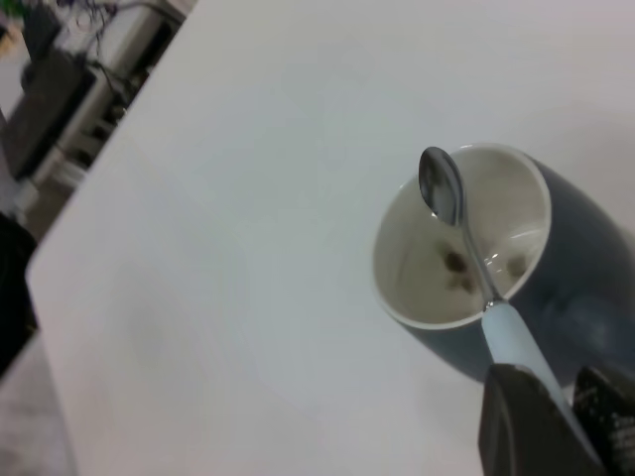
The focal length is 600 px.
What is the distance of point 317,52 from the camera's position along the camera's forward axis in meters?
0.512

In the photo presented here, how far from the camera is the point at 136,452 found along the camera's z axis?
458 mm

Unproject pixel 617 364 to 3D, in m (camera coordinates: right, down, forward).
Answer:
(0.099, 0.039, 0.198)

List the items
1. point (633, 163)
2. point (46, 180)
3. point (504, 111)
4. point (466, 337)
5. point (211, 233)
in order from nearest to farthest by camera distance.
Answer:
point (466, 337) → point (633, 163) → point (504, 111) → point (211, 233) → point (46, 180)

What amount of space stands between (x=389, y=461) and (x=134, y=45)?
103.5cm

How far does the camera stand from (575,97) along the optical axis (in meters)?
0.320

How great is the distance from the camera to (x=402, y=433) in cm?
31.0

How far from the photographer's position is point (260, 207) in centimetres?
48.0

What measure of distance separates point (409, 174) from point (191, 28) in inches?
17.92

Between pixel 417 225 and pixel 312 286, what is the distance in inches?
6.42

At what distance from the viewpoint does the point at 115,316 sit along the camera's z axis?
1.870ft

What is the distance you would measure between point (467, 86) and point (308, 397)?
215mm

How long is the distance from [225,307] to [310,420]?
0.133 m

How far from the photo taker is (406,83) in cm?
41.7

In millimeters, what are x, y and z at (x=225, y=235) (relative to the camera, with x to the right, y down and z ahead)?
(-71, -7, 498)

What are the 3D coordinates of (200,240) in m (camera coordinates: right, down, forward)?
(-0.096, -0.003, 0.521)

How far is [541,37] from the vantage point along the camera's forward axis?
0.352 metres

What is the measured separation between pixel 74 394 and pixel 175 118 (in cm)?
30.0

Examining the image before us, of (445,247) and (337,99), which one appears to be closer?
(445,247)

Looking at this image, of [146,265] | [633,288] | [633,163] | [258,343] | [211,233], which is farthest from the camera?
[146,265]

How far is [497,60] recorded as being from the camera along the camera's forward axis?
36.8 cm

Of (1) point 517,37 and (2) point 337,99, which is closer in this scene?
(1) point 517,37

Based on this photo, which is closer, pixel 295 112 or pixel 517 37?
pixel 517 37
